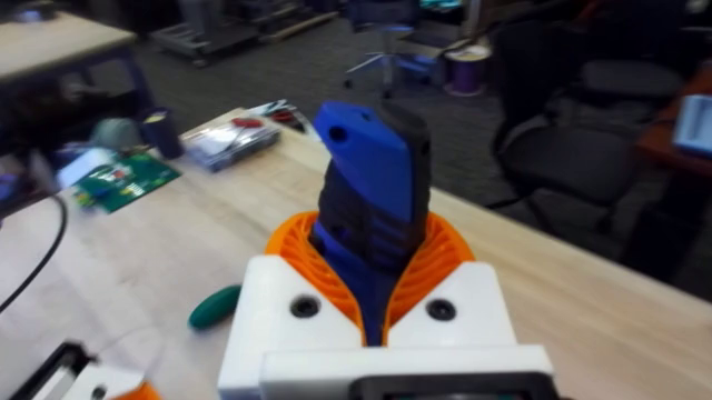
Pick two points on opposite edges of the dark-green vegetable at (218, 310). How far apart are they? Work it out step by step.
True span ≈ 3.8 cm
Endpoints: (209, 297), (224, 319)
Span in the image = sqrt((224 - 209)^2 + (319 - 297)^2) = 27 px
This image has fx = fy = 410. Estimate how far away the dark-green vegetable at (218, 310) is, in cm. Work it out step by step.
Depth = focal length * true span / span in the image = 410 * 3.8 / 27 = 57.7 cm
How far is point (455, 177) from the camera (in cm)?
221.9
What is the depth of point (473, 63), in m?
2.84
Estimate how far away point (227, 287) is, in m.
0.59
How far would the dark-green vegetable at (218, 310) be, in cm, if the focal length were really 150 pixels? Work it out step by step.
Depth = focal length * true span / span in the image = 150 * 3.8 / 27 = 21.1 cm
